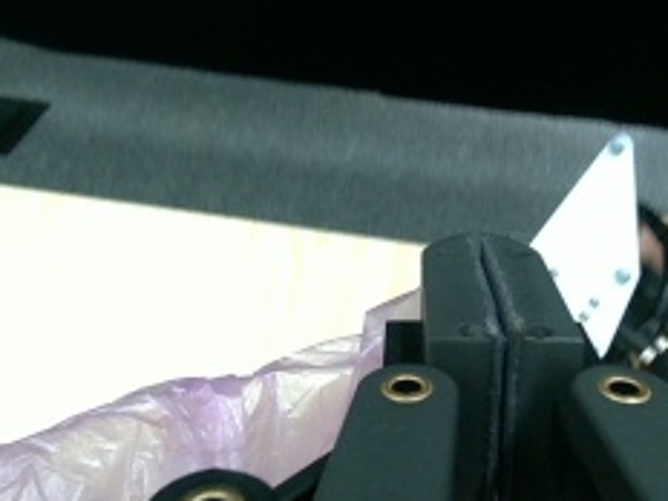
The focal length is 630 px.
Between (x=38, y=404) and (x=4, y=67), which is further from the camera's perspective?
(x=4, y=67)

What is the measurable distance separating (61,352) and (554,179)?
1319 millimetres

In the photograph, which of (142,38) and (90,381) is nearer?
(90,381)

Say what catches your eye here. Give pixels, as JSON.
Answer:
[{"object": "bag", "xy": [99, 473]}]

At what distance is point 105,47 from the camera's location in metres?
1.451

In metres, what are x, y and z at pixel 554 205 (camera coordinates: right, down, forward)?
(0.527, -0.107, 1.436)

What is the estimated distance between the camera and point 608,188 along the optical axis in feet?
0.797

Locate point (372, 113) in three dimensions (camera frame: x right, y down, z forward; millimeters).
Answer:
(109, -367, 1677)

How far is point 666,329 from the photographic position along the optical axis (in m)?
0.262

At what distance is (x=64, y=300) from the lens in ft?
1.429

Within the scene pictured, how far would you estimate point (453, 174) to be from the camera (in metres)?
1.520

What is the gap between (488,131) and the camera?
1624 millimetres

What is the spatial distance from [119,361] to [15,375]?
0.191 ft

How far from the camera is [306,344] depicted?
0.405 metres

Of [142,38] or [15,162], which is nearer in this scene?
[142,38]

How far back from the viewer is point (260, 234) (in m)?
0.467

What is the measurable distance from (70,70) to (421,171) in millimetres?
1032
